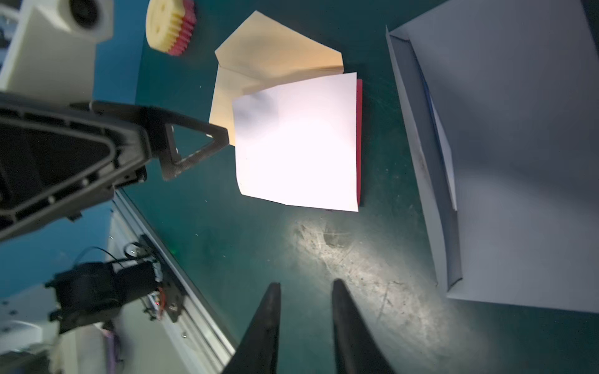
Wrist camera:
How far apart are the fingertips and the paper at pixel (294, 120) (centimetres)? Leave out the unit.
19.3
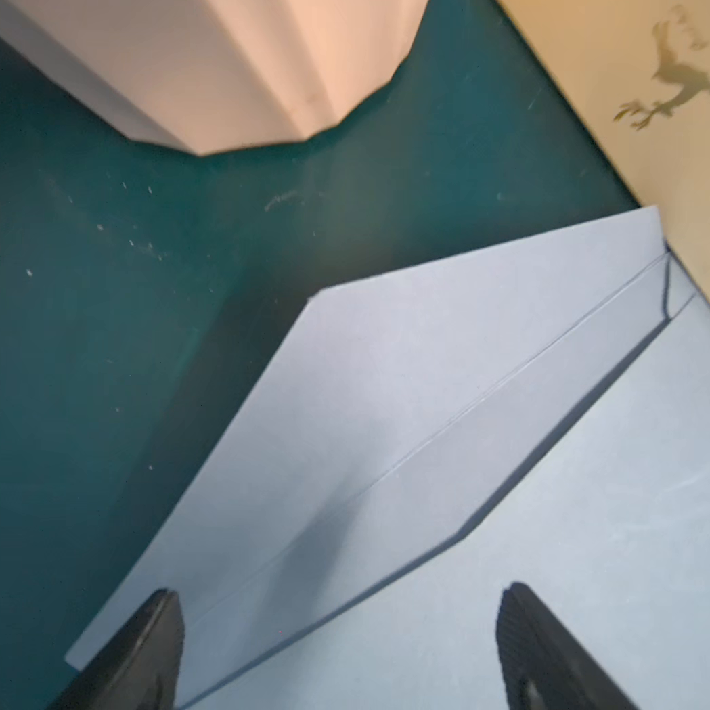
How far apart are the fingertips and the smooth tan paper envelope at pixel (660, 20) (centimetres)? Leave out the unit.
17.3
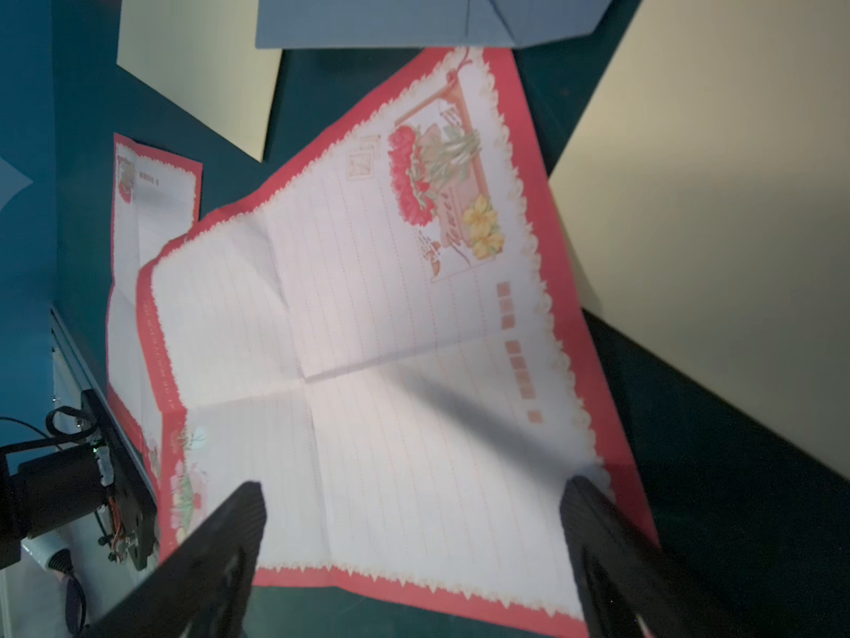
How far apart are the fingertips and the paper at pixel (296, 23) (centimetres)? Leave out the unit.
16.0
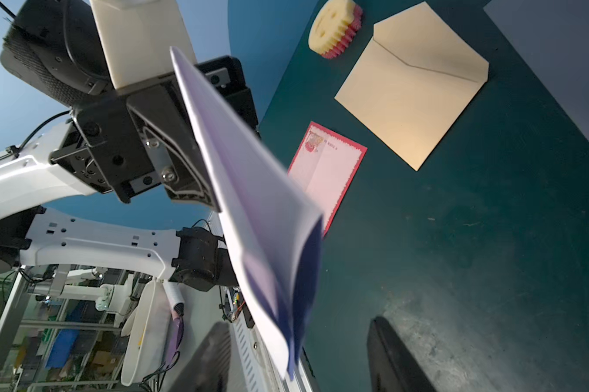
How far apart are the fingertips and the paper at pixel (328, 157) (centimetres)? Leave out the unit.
38.8
